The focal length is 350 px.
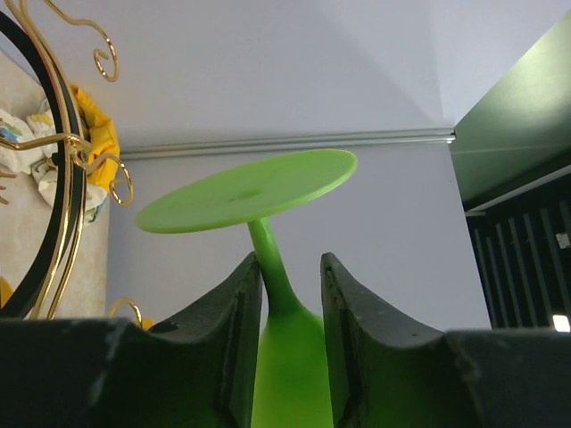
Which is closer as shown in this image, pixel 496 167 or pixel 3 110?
pixel 3 110

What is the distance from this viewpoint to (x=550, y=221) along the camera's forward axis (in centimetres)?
216.9

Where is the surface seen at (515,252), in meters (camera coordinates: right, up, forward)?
(1.613, -0.274, 2.472)

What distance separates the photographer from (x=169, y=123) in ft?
2.78

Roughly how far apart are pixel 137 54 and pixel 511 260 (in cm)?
274.5

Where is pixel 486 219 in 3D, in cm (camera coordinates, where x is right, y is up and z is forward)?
(158.8, -4.2, 279.4)

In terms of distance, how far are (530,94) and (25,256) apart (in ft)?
4.82

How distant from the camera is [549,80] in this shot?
3.601 ft

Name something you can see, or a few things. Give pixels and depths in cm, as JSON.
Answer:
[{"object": "foot disc", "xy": [250, 189], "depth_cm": 12.5}, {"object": "stem", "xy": [268, 267], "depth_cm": 12.9}]

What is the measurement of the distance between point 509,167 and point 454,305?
1.37 metres

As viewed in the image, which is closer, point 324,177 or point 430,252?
point 324,177

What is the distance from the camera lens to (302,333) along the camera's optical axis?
13.0 cm

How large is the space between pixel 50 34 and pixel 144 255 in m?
0.52

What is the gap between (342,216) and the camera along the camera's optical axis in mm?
944

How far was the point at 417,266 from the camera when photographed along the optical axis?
3.006ft

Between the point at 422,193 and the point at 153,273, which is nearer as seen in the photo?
the point at 153,273

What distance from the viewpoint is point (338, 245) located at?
3.025 ft

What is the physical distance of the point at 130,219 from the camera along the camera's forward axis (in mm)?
910
